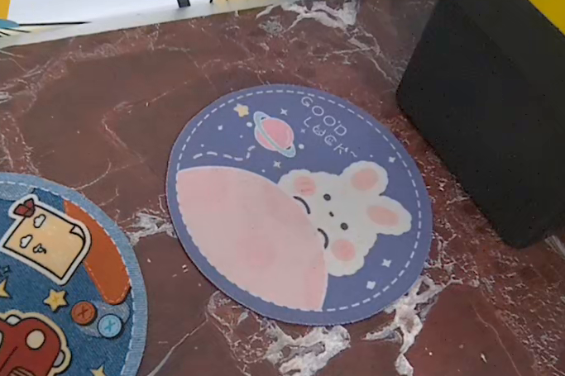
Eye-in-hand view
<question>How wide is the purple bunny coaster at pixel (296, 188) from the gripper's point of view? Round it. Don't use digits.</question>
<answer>Eighteen centimetres</answer>
